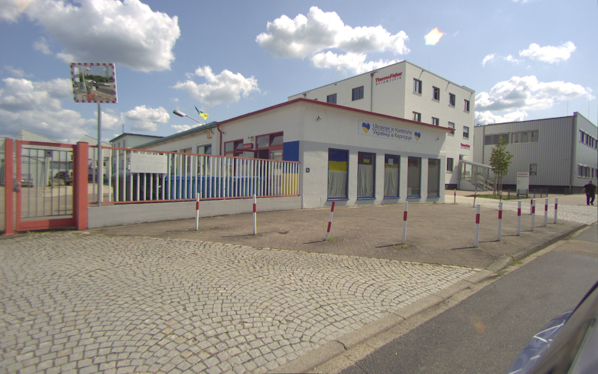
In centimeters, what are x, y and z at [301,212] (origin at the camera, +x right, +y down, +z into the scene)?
(23, 106, 1180)

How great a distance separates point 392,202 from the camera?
16.8m

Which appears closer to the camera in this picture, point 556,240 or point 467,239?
point 467,239

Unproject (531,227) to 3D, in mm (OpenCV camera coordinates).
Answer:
(7354, 1329, 9601)

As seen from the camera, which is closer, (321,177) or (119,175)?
(119,175)

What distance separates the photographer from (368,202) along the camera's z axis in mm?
15707

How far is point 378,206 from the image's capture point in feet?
49.1

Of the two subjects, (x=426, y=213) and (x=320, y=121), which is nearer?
(x=426, y=213)

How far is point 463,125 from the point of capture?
137 feet

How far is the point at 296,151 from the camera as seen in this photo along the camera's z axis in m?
13.6

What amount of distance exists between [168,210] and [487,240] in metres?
8.39

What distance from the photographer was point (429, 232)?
824cm

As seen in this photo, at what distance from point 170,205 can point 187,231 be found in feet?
5.97

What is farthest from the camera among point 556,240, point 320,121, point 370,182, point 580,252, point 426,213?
point 370,182

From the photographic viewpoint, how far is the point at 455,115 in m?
40.1

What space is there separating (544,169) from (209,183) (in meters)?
52.3

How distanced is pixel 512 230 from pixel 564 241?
117 centimetres

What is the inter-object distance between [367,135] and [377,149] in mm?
1023

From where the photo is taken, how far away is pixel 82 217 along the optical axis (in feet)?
24.3

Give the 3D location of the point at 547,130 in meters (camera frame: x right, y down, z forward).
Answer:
(36.51, -7.35, 44.73)

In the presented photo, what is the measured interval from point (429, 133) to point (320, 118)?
8412 millimetres

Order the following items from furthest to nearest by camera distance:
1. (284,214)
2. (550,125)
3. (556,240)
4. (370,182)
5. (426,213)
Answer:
1. (550,125)
2. (370,182)
3. (426,213)
4. (284,214)
5. (556,240)

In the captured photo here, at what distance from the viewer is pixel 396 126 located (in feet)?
55.3
